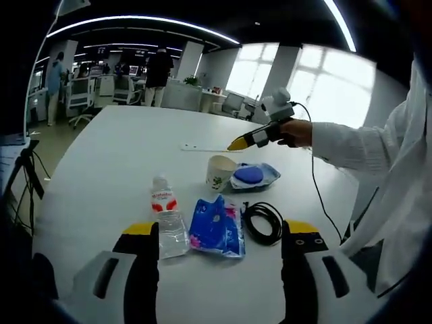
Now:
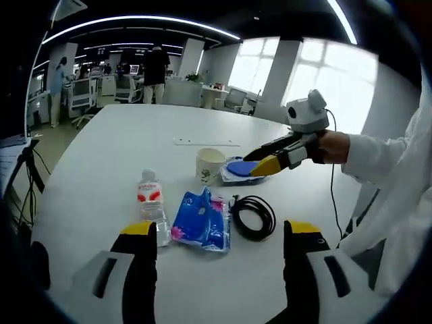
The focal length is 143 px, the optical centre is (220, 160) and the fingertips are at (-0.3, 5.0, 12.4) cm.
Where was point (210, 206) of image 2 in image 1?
[224, 214]
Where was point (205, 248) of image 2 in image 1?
[224, 254]
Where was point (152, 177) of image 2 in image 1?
[165, 185]
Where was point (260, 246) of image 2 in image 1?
[271, 250]
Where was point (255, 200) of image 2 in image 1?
[264, 206]
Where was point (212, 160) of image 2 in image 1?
[224, 168]
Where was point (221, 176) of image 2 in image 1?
[231, 183]
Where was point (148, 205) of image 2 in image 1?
[166, 215]
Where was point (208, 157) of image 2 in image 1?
[220, 165]
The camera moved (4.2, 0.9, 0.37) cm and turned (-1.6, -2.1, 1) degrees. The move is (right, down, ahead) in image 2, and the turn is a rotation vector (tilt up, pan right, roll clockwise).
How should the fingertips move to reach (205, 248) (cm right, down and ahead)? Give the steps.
Match in image 1: (224, 254)
Lens distortion: too large to triangulate
Estimated depth ≈ 19.7 cm
Right of the camera ≈ -2.4 cm
Down from the camera ≈ 14.0 cm
Offset = (right, down, depth) - fingertips = (-2.4, 14.0, 19.7) - (-0.3, 5.0, 12.4) = (-2.1, 9.0, 7.3) cm
If I closed now, would that point be between the fingertips? no
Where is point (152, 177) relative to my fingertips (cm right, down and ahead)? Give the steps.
Match in image 1: (165, 185)
Lens distortion: too large to triangulate
Estimated depth ≈ 27.5 cm
Right of the camera ≈ -14.4 cm
Down from the camera ≈ 3.6 cm
Offset = (right, down, depth) - fingertips = (-14.4, 3.6, 27.5) - (-0.3, 5.0, 12.4) = (-14.1, -1.4, 15.1) cm
If I closed now, would that point be between the fingertips? no
